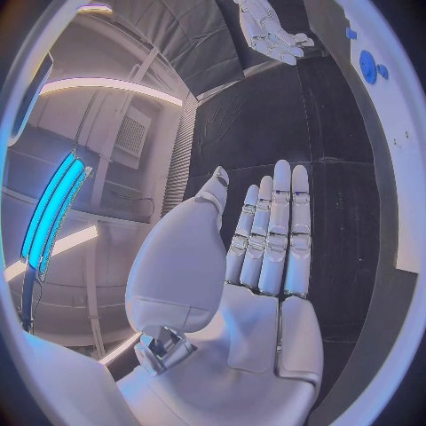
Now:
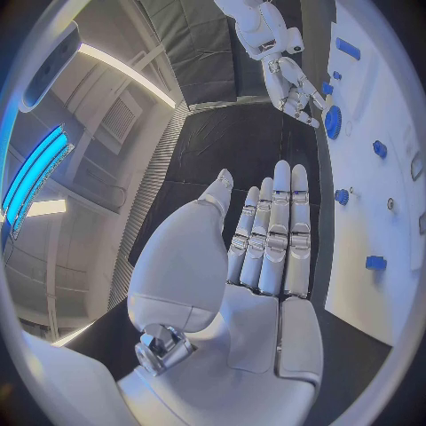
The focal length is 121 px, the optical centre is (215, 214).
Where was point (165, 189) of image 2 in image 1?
[191, 186]
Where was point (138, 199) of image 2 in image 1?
[166, 203]
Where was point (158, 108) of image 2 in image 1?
[166, 112]
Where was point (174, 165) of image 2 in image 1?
[195, 160]
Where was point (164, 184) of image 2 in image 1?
[189, 181]
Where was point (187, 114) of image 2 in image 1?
[197, 105]
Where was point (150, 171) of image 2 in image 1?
[172, 174]
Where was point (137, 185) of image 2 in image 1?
[162, 191]
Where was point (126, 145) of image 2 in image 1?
[143, 158]
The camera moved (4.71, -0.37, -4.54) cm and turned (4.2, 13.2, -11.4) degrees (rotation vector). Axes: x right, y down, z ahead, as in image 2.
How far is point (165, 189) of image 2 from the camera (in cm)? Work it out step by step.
In image 1: (191, 186)
Lens distortion: too large to triangulate
Depth by eye ≈ 112.5 cm
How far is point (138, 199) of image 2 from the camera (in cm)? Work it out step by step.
In image 1: (166, 203)
Lens distortion: too large to triangulate
Depth by eye ≈ 133.7 cm
